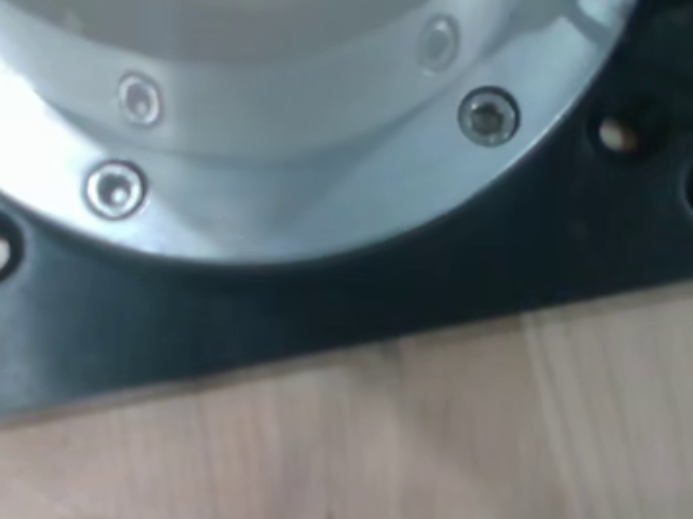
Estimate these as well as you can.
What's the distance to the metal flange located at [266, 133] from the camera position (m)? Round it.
It's about 0.16 meters away.

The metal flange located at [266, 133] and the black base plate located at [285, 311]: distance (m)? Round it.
Roughly 0.03 meters.

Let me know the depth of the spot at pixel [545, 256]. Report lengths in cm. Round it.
The spot at pixel [545, 256] sits about 18 centimeters away.

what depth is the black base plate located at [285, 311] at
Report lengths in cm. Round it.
Depth: 17 centimeters.

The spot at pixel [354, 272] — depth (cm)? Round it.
That's 18 centimeters.

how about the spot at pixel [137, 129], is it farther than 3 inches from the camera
yep

